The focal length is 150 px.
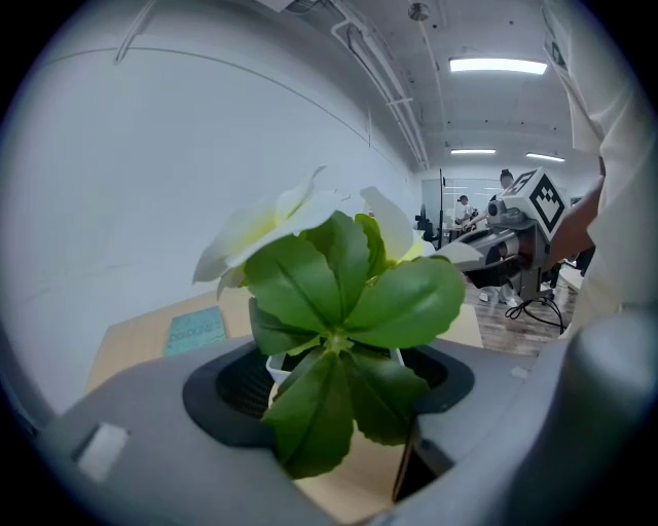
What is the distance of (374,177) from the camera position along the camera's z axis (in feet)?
6.580

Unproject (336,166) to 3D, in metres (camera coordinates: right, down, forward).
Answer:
(0.056, -0.885, 1.322)

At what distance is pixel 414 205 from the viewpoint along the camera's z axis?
4322 millimetres

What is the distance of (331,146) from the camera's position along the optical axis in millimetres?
1233

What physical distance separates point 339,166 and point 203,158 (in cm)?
116.6

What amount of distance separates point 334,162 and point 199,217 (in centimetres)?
119.4

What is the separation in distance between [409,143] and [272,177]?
10.962 feet

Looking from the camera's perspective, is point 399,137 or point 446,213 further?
point 446,213

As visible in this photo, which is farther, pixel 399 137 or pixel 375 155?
pixel 399 137

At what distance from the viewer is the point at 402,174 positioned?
3.226 m

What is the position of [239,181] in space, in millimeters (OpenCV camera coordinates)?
(-484, -422, 696)

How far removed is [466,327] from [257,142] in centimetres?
124.9

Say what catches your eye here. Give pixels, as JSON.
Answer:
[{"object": "leaves", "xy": [335, 308]}]

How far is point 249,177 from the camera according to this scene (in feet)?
2.414

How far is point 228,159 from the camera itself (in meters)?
0.627

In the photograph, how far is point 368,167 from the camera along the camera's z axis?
1.834 m

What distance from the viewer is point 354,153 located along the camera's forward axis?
5.050ft
